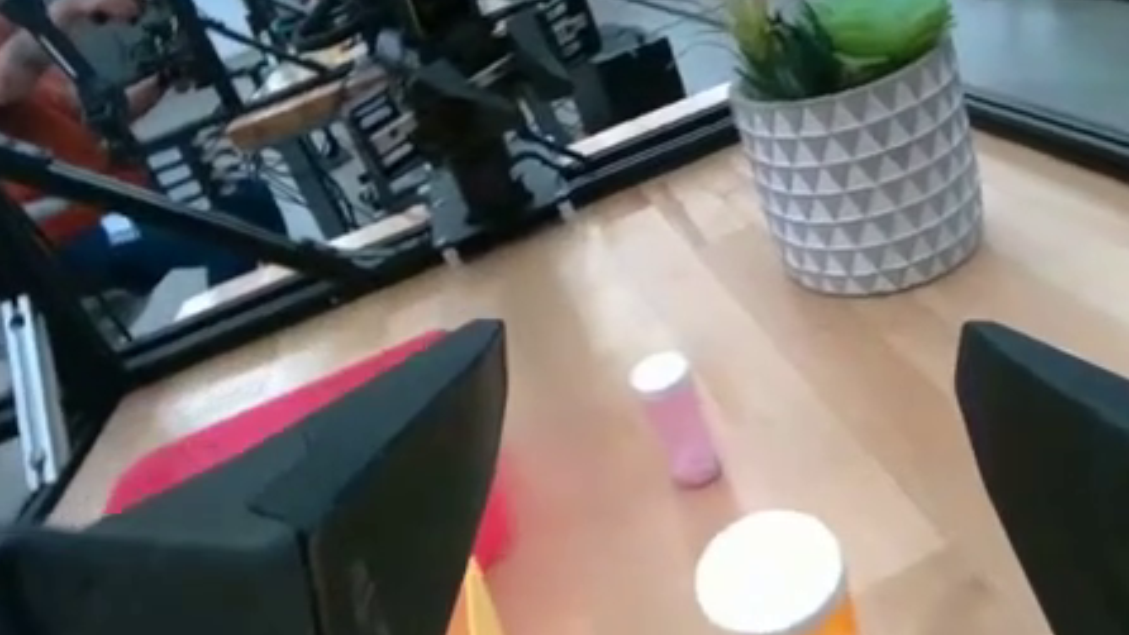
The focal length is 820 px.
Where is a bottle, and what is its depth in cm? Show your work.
Position in the image: (659, 380)
Edges: (653, 355), (698, 487)
Apparent size = sqrt((698 - 653)**2 + (487 - 355)**2) = 139 px
Real size ~ 6.6 cm
Depth = focal length * real size / apparent size = 820 * 6.6 / 139 = 38.9 cm
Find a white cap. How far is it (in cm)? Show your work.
Position in the image: (773, 573)
Edges: (697, 578), (844, 578)
Apparent size = 844 - 697 = 147 px
Real size ~ 4.5 cm
Depth = focal length * real size / apparent size = 820 * 4.5 / 147 = 25.1 cm
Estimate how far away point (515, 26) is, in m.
0.54
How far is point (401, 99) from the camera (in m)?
0.53
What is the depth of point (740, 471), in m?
0.39
